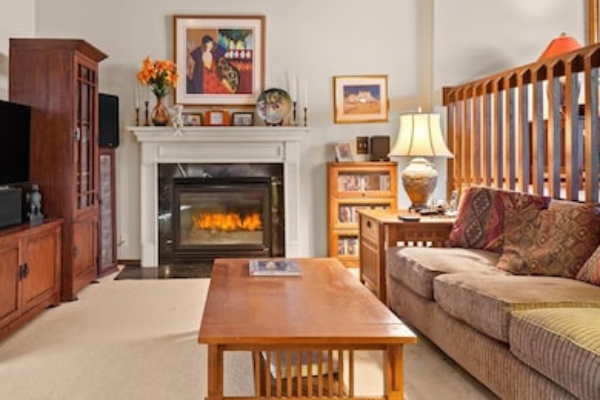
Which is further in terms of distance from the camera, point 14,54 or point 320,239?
point 320,239

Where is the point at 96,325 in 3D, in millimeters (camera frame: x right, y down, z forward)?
(-1291, 791, 3128)

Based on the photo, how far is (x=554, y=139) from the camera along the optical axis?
3.44 m

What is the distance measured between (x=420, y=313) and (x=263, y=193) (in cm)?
242

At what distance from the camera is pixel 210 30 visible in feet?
16.0

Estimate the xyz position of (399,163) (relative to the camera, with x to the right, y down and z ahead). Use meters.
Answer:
(0.97, -0.37, 5.20)

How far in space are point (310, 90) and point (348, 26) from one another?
75 centimetres

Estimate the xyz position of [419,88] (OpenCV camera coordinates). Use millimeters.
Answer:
(1184, -1137, 5226)

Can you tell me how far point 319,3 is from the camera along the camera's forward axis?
198 inches

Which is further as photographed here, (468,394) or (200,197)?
(200,197)

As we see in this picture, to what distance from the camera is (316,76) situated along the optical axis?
5.08 metres

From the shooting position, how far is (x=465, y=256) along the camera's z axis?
3.10 metres

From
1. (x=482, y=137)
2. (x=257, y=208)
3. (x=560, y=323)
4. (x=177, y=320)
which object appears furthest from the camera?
(x=257, y=208)

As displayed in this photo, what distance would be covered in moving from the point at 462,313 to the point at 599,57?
5.63 ft

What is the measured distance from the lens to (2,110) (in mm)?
3061

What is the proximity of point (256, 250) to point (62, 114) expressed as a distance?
2319 millimetres

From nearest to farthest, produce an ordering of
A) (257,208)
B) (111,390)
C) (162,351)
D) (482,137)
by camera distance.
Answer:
(111,390), (162,351), (482,137), (257,208)

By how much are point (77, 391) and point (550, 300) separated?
2.02 metres

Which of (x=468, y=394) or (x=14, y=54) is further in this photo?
(x=14, y=54)

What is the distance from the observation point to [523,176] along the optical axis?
3750 millimetres

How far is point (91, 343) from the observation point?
2819 mm

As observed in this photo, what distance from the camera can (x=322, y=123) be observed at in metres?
5.14

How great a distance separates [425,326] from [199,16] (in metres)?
3.57
